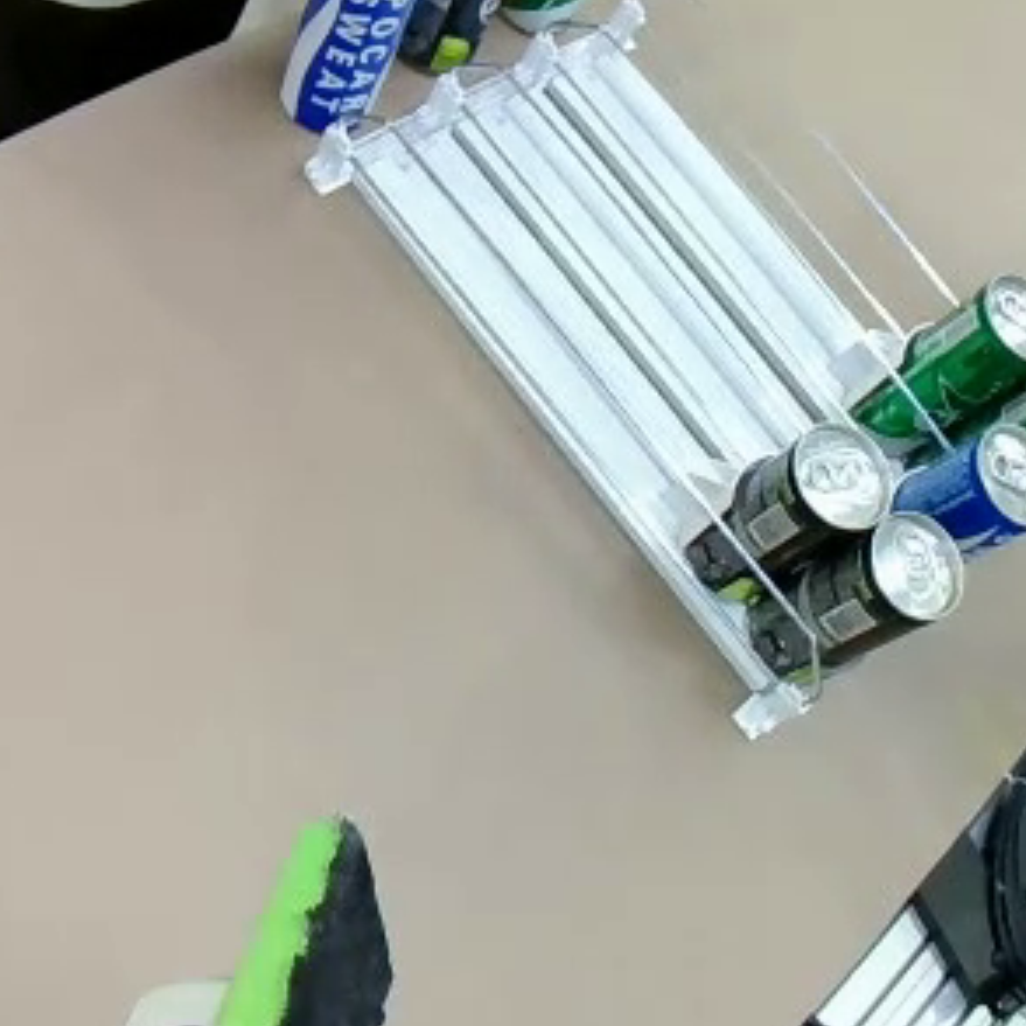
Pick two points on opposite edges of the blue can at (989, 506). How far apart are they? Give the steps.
True size ≈ 5.2 cm
Endpoints: (954, 448), (1010, 541)
Apparent size = √((1010 - 954)² + (541 - 448)²) = 109 px
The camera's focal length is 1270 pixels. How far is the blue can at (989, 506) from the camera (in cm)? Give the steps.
Depth = focal length · true size / apparent size = 1270 · 5.2 / 109 = 60.6 cm
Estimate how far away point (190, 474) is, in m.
0.56
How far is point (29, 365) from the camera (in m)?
0.55
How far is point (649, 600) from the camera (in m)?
0.64
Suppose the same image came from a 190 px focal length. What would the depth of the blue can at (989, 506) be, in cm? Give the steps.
Depth = focal length · true size / apparent size = 190 · 5.2 / 109 = 9.1 cm
